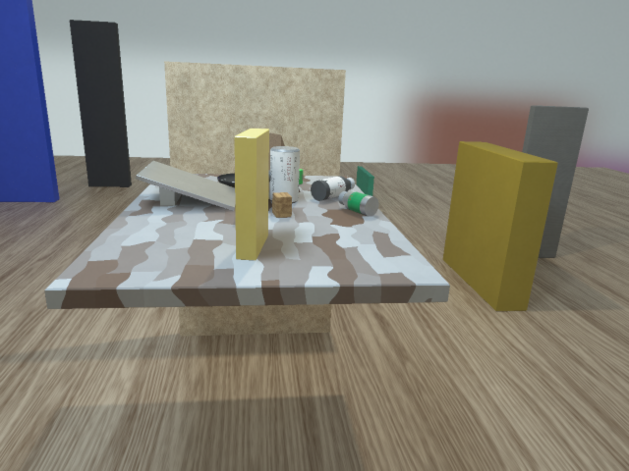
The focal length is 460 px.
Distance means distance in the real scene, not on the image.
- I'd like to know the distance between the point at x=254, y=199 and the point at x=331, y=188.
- 41.9 cm.
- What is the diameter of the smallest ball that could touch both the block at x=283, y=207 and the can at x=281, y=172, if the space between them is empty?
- 6.7 cm.
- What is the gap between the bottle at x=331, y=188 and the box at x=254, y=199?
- 27.7 cm.
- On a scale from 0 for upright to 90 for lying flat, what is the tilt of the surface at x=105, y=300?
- 0 deg.
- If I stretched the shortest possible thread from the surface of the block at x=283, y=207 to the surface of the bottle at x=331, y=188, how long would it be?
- 12.8 cm.
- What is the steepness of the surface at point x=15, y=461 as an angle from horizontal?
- 0 deg.
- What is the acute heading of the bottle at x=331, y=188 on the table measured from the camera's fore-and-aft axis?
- 40 deg.
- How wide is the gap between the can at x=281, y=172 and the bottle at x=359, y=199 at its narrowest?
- 9.8 cm.
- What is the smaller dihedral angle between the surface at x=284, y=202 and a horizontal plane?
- 89 deg.
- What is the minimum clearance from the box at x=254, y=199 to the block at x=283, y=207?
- 11.3 cm.
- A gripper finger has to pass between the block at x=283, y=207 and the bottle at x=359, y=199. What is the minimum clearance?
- 12.3 cm.
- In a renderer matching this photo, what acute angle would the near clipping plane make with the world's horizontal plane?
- 71 deg.
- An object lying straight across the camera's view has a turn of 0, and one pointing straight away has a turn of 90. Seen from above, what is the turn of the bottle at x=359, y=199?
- 51 deg.
